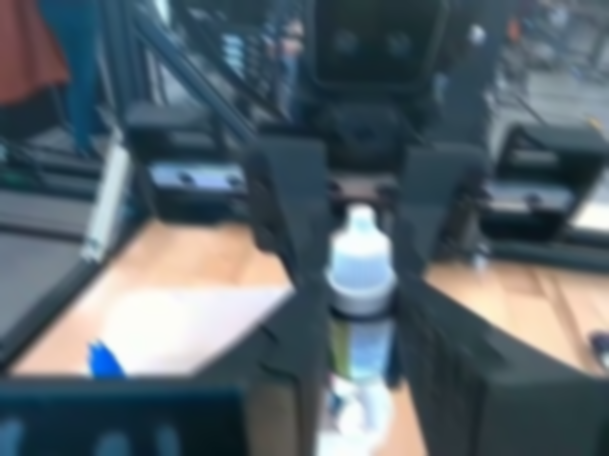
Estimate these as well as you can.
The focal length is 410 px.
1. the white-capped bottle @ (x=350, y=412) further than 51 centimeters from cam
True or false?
false
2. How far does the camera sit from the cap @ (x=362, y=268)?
9.7 centimeters
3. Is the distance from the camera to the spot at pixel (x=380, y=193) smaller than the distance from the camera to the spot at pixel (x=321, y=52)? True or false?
false
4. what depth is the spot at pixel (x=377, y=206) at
17.5 centimeters
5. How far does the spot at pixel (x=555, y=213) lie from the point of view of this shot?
17.5 centimeters
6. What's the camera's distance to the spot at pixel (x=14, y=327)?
36.5 centimeters
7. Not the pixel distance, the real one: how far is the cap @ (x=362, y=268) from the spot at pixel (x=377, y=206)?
8.2 centimeters
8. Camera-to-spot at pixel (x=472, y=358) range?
6.2 centimeters
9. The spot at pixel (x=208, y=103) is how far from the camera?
44.7 centimeters
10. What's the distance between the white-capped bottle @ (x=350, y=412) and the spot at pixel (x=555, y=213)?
18.0 centimeters
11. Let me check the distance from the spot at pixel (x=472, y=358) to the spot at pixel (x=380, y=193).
11.3 centimeters
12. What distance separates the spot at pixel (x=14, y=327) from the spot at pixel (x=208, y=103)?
27.8 centimeters
